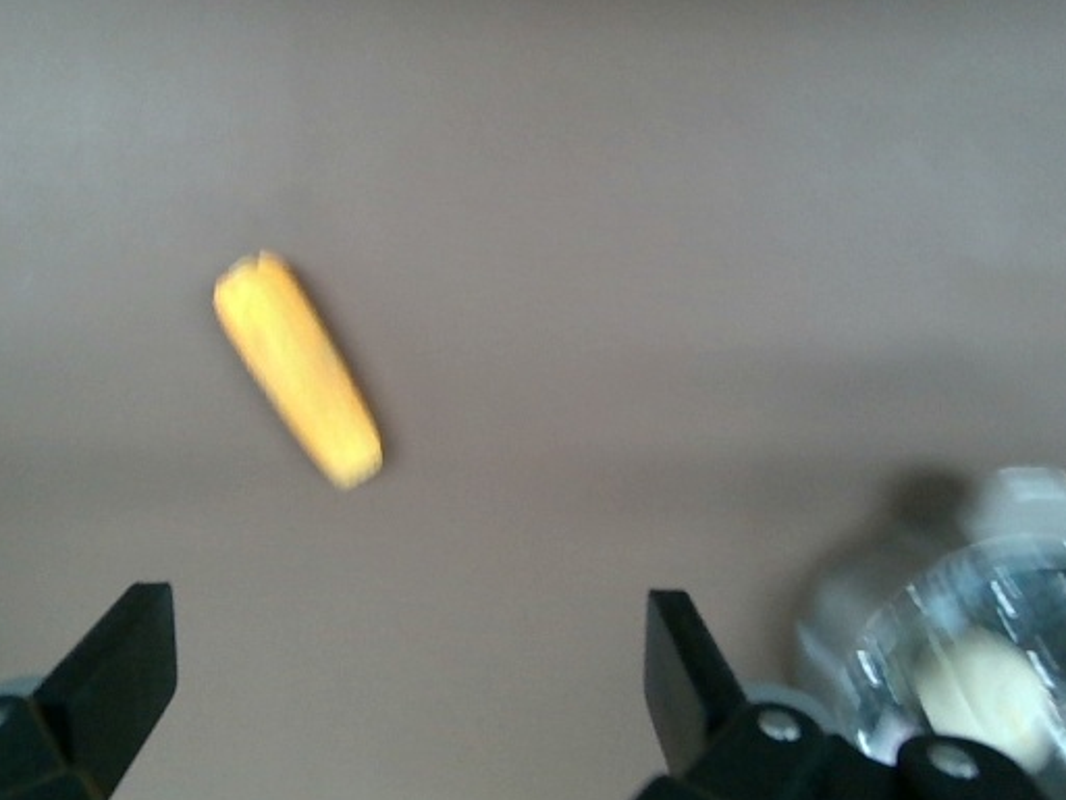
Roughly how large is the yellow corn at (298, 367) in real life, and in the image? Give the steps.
Real size: about 16.4 cm
Opposite edges: (235, 264), (367, 478)
Size in the image = sqrt((367 - 235)^2 + (478 - 264)^2) = 251 px
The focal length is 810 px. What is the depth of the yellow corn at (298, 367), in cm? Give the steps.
Distance = focal length * real size / size in the image = 810 * 16.4 / 251 = 52.9 cm
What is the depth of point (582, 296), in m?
0.542
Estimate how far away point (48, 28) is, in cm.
52.0
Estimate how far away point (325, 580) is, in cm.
56.6
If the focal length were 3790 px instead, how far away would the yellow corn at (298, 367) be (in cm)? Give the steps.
Distance = focal length * real size / size in the image = 3790 * 16.4 / 251 = 247.6 cm
